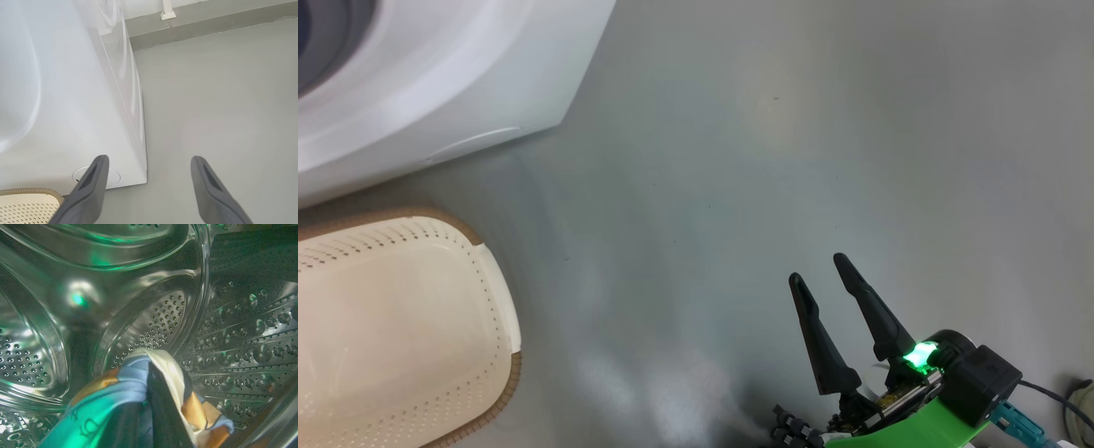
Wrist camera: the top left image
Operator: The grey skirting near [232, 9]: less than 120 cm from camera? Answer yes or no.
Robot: Yes
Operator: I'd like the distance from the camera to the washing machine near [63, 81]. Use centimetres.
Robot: Roughly 27.4 cm from the viewpoint.
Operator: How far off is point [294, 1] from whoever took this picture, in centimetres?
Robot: Point [294, 1] sits about 83.0 cm away.
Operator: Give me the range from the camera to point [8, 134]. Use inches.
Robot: Maybe 13.9 in.
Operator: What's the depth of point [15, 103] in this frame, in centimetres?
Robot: Close to 31.5 cm.
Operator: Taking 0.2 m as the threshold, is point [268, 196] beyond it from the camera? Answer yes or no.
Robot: Yes
